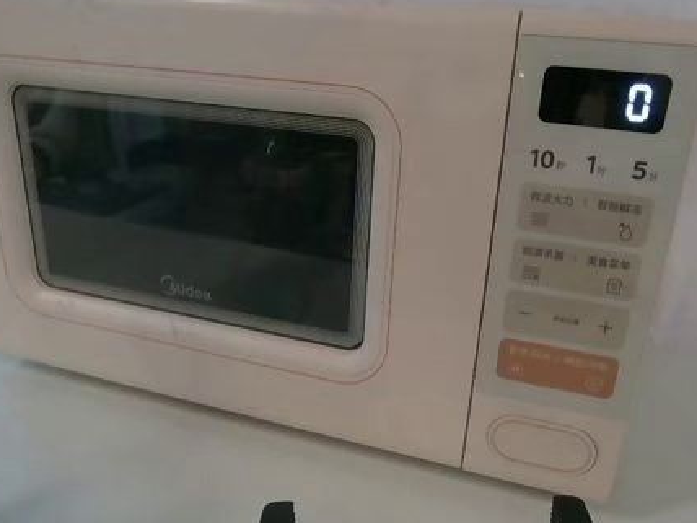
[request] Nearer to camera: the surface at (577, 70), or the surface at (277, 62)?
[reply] Looks like the surface at (577, 70).
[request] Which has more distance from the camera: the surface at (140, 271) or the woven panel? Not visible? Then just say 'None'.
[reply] None
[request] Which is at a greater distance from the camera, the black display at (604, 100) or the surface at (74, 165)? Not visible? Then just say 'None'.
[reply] I'd go with the surface at (74, 165).
